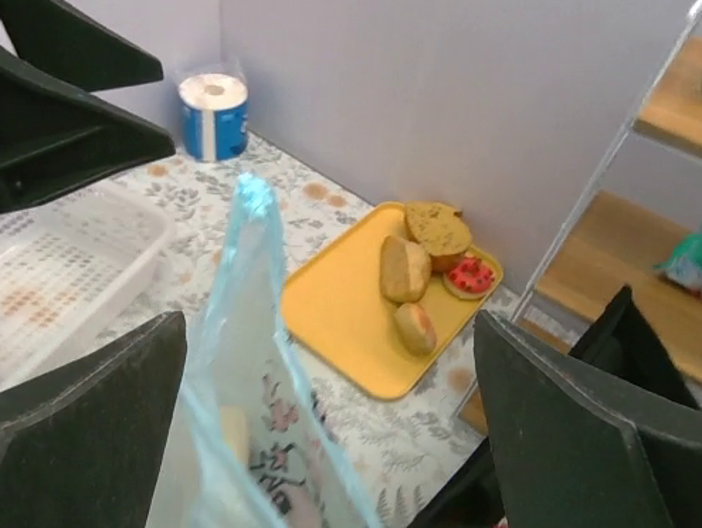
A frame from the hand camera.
<question>At what distance from the camera does the surface at (299, 496) appear?</question>
<answer>570 mm</answer>
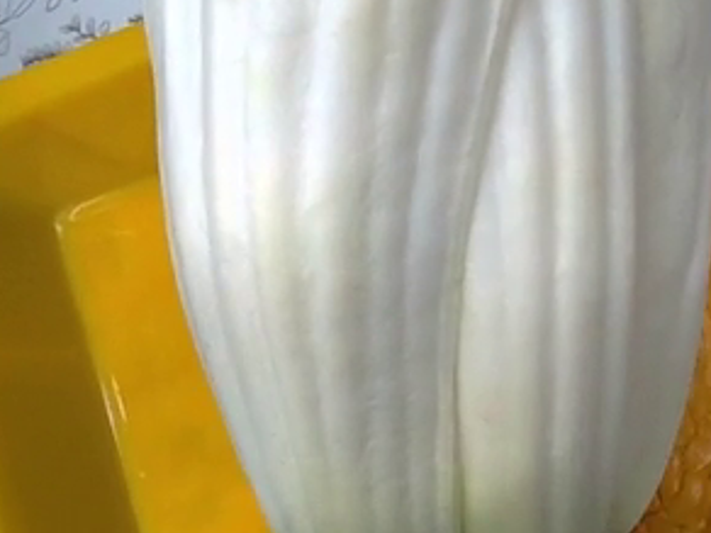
<question>At what distance from the camera does the surface at (473, 456) appear?</question>
<answer>93 mm</answer>
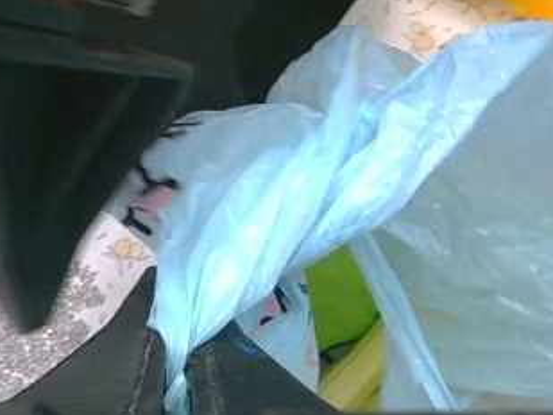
<question>At what distance from the camera does the surface at (13, 340) appear?</question>
<answer>363 mm</answer>
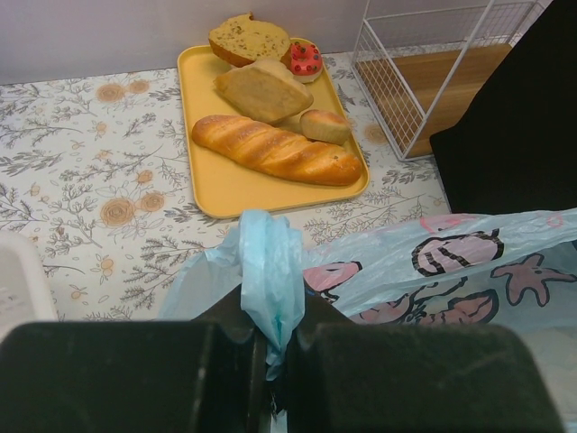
<question>At what distance from the camera does the surface at (499, 157) appear?</question>
<answer>379 mm</answer>
